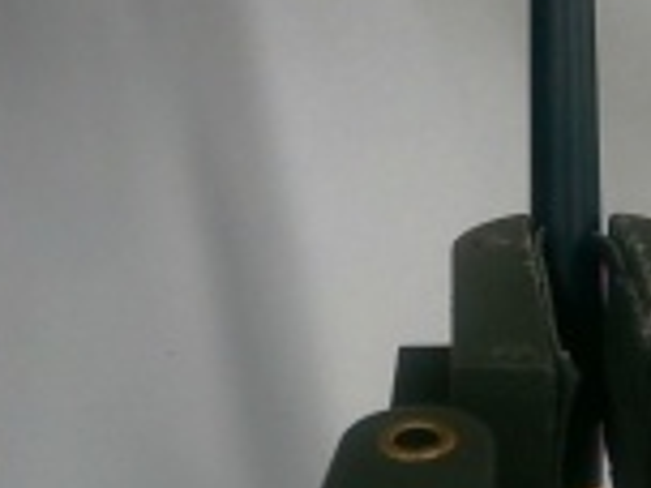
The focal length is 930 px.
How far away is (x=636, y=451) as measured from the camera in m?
0.078

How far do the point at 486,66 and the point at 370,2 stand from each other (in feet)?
0.125

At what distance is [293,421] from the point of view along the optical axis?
18.5 centimetres

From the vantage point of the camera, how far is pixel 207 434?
0.183 m

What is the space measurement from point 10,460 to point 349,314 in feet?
0.229

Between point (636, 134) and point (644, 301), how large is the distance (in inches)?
6.68

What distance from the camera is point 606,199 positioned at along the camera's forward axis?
0.737ft

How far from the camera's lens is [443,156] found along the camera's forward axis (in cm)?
23.1

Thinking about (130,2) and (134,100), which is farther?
(130,2)

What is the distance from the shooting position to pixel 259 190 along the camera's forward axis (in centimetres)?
22.2

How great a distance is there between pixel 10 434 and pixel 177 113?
0.289 ft

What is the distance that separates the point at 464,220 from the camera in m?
0.218

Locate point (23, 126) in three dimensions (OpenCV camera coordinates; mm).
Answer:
(-67, -26, 232)

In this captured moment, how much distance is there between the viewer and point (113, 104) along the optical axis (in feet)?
0.777

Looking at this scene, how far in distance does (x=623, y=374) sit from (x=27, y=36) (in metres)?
0.203

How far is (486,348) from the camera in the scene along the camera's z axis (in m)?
0.079

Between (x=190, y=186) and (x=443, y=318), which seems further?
(x=190, y=186)

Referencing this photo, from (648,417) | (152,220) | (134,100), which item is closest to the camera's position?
(648,417)

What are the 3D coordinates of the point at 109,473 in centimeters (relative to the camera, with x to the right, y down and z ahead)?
(-3.9, 4.3, 17.8)

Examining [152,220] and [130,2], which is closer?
[152,220]

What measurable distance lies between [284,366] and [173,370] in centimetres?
2.2

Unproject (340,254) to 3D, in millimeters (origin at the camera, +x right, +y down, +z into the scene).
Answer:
(4, 3, 211)

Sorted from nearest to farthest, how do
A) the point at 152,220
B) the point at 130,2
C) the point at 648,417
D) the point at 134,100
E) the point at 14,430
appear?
the point at 648,417, the point at 14,430, the point at 152,220, the point at 134,100, the point at 130,2
